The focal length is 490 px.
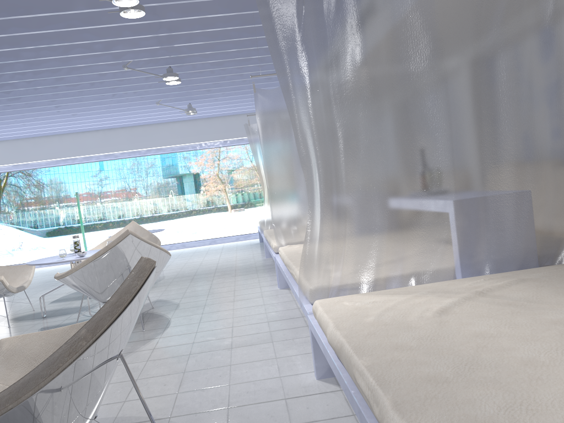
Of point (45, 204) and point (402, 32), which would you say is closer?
point (402, 32)

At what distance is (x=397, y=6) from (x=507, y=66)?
0.61 m

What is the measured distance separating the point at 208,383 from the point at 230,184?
896 centimetres

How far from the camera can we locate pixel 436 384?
117cm

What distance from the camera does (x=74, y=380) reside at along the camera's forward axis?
4.13 feet

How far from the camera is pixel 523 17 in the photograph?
7.80 feet

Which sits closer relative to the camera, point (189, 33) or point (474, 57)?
point (474, 57)

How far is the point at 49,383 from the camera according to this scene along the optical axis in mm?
1176

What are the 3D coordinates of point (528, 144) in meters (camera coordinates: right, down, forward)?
(1.21, -0.33, 2.39)

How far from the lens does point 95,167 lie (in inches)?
431

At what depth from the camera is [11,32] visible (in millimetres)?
4022

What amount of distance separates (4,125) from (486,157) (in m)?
7.62

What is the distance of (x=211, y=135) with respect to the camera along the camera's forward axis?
940 cm

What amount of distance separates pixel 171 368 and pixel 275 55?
5.78ft

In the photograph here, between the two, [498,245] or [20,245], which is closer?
[498,245]

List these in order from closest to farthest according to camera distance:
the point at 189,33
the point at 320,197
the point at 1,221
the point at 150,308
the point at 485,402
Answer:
the point at 485,402
the point at 320,197
the point at 150,308
the point at 189,33
the point at 1,221

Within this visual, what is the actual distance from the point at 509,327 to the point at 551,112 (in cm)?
142

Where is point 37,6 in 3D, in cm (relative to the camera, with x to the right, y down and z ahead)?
(-186, -155, 370)

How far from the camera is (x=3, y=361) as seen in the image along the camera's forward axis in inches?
72.0

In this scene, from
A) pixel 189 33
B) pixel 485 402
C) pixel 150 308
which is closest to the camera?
pixel 485 402

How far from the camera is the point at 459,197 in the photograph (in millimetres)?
2344

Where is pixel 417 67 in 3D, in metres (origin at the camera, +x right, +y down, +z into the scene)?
(0.65, -0.69, 2.34)

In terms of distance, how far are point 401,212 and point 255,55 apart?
12.4ft
